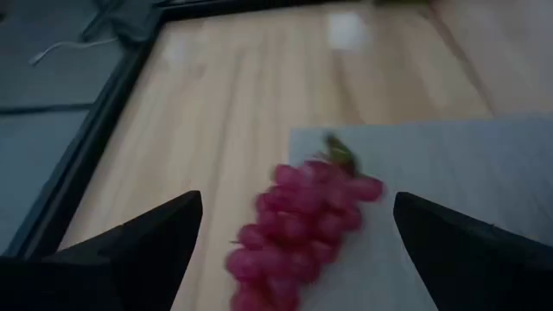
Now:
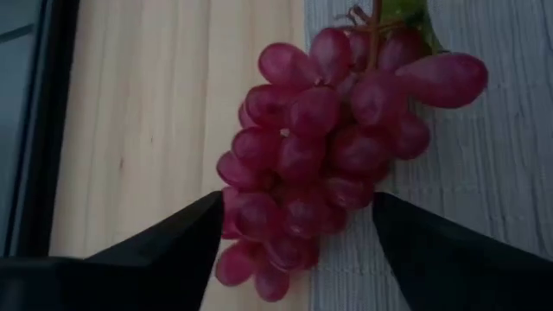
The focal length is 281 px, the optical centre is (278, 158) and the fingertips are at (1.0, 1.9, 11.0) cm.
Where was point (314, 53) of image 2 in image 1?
[304, 172]
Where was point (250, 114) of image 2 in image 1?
[266, 201]
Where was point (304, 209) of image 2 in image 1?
[299, 258]
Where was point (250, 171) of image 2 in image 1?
[262, 236]
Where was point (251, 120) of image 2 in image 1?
[266, 205]
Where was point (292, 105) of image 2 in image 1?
[293, 197]
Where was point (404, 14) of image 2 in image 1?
[346, 159]
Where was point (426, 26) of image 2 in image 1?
[355, 165]
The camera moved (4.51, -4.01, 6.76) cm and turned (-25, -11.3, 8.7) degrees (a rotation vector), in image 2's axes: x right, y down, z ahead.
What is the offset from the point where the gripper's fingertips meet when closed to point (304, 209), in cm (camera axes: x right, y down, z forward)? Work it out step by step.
In image 1: (299, 258)
Lens distortion: small
With the camera's turn undone = (299, 258) rotated by (25, 11.3, -8.7) degrees = (360, 124)
Parallax in y = 124 - 209 = -85 px
Pixels from centre = 124 - 158 = -34 px
Depth = (focal length * move down - pixels from centre * move ahead) / parallax = (281 * (-4.01) - (-34) * 6.76) / (-85) = (-1126.81 - (-229.84)) / (-85) = -896.97 / (-85) = 10.6 cm
Right of the camera = (x - centre x) * depth / focal length = (304 - 278) * 10.6 / 281 = 1.0 cm
Down from the camera = (y - centre y) * depth / focal length = (209 - 158) * 10.6 / 281 = 1.9 cm
Offset = (right, down, depth) - fingertips = (1.0, 1.9, 10.6) - (1.0, 1.9, 11.0) = (0.0, 0.0, -0.4) cm
If I closed now, would that point be between the fingertips? yes
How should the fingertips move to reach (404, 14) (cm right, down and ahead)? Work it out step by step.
In image 1: (346, 159)
Lens distortion: small
With the camera's turn undone = (346, 159) rotated by (25, 11.3, -8.7) degrees = (410, 5)
Parallax in y = 5 - 14 = -9 px, too small to triangulate
Estimated depth ≈ 9.9 cm
Right of the camera = (x - centre x) * depth / focal length = (404 - 278) * 9.9 / 281 = 4.4 cm
Down from the camera = (y - centre y) * depth / focal length = (14 - 158) * 9.9 / 281 = -5.1 cm
Offset = (right, down, depth) - fingertips = (4.4, -5.1, 9.9) - (1.0, 1.9, 11.0) = (3.4, -7.0, -1.1) cm
If I closed now, would that point be between the fingertips? no
